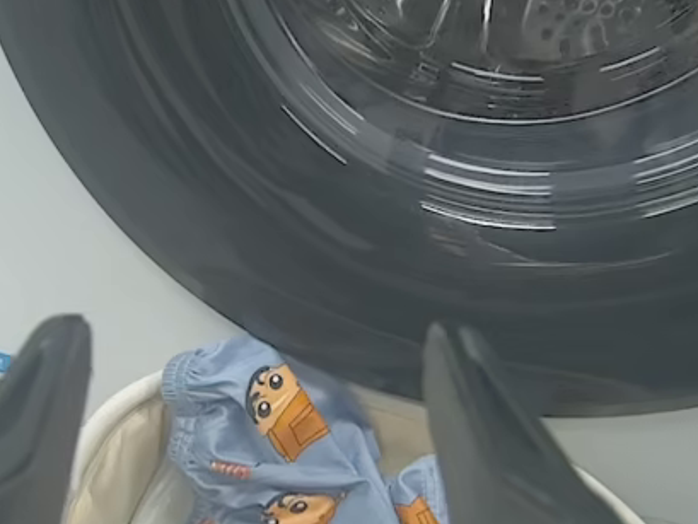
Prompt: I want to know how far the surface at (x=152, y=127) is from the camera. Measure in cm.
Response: 37.1 cm

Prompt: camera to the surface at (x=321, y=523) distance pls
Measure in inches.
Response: 15.8 in

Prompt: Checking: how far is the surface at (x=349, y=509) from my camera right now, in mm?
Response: 398 mm

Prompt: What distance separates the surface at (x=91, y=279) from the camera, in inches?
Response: 18.2 in

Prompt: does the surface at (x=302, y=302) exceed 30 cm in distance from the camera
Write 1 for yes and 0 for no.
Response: 1

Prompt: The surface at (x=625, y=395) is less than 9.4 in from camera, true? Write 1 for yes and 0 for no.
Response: 0

